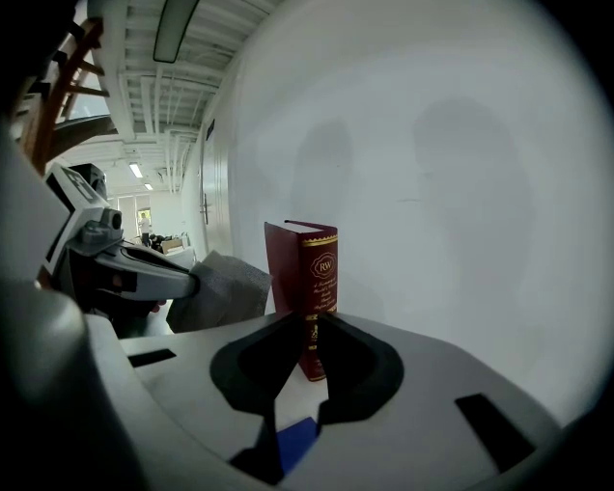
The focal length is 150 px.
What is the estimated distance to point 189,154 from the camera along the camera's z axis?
2.237m

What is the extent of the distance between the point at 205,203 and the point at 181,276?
161.4cm

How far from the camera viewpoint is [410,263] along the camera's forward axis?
245 millimetres

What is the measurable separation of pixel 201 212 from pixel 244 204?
50.43 inches

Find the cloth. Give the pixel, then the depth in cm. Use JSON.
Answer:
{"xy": [223, 287], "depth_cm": 14.9}

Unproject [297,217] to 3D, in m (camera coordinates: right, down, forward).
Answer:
(-0.028, -0.085, 0.432)

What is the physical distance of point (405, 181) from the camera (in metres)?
0.226

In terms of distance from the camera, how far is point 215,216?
109.0cm

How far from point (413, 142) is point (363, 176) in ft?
0.396

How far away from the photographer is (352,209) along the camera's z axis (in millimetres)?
311

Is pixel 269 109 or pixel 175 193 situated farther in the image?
pixel 175 193

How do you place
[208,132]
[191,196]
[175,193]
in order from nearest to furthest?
[208,132] < [191,196] < [175,193]

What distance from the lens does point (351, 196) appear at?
12.09 inches

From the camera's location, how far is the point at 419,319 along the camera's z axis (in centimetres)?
24.1

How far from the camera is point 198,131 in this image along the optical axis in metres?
1.587

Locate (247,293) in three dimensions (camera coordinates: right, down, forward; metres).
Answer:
(-0.073, 0.060, 0.168)

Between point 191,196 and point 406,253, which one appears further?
point 191,196

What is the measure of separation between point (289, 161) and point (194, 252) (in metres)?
3.631
